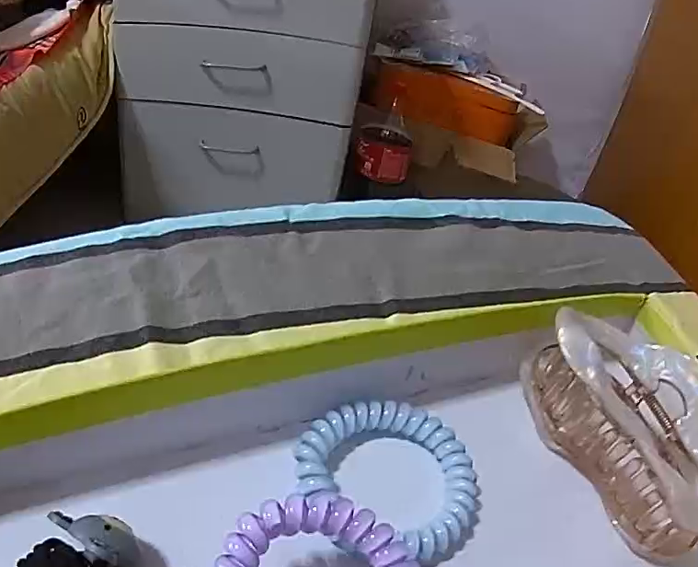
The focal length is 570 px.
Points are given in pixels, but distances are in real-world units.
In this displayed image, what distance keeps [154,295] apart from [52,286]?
0.040 meters

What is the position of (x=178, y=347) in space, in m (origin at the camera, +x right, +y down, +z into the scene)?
(-0.057, 0.021, 0.182)

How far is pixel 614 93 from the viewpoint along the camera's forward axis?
126.1cm

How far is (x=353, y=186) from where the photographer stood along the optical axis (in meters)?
1.080

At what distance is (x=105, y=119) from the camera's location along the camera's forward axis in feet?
3.048

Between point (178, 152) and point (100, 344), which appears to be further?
point (178, 152)

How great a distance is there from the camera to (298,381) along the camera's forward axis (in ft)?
0.512

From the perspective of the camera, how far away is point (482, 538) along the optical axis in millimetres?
153

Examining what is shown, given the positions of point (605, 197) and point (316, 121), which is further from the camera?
point (605, 197)

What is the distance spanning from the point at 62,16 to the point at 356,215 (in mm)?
781

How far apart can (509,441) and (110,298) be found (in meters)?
0.149

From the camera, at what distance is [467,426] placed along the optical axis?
183 millimetres

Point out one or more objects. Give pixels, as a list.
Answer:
- blue coil tie (387, 480)

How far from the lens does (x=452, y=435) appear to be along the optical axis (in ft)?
0.557

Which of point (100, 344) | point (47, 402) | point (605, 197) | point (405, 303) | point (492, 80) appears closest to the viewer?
point (47, 402)

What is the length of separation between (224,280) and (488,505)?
0.407ft

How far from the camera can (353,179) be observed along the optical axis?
1076 mm

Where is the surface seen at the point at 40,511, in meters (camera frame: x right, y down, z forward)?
(-0.081, 0.058, 0.125)
